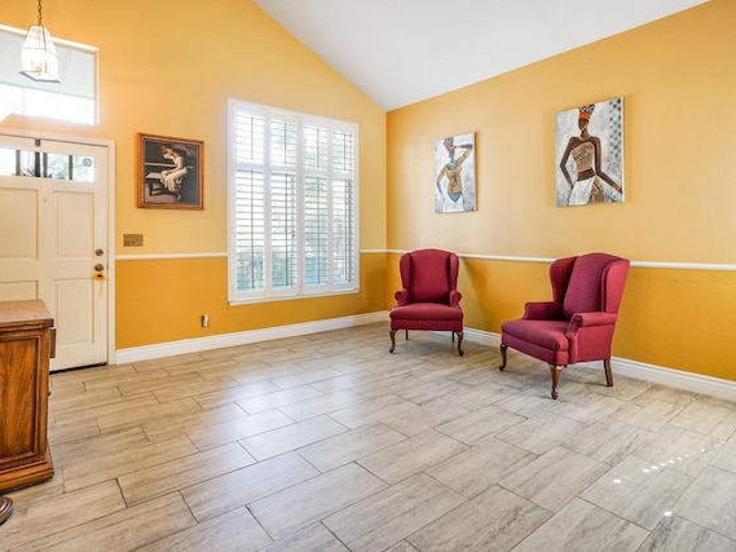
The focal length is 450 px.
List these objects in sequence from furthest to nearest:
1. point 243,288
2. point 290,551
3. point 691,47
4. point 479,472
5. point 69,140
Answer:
point 243,288 → point 69,140 → point 691,47 → point 479,472 → point 290,551

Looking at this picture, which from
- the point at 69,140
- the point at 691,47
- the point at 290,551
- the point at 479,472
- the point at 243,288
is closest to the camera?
the point at 290,551

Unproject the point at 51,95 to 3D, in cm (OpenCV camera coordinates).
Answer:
(-281, -161, 402)

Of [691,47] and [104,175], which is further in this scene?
[104,175]

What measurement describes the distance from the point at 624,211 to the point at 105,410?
14.4 feet

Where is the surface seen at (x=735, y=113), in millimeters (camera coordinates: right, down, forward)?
(2681, -1189, 3204)

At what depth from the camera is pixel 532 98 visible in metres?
4.50

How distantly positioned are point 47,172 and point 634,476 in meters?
4.90

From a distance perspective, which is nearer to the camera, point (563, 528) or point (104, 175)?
point (563, 528)

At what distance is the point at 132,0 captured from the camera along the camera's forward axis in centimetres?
427

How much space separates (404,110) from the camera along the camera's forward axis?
6.01 metres

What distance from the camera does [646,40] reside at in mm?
3647

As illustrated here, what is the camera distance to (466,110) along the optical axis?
204 inches

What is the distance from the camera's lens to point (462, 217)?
528 centimetres

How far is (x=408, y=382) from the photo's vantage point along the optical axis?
3.78 m

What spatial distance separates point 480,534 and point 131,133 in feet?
14.5

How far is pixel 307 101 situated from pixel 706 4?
3.96m

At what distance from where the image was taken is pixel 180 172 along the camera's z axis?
4.60 metres

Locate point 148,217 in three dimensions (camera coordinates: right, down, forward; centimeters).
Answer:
(-217, -58, 446)

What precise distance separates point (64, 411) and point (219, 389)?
1.03m

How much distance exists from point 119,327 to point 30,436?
222 cm

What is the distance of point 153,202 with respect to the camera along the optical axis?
4.45 metres

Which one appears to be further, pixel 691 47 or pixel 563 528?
pixel 691 47
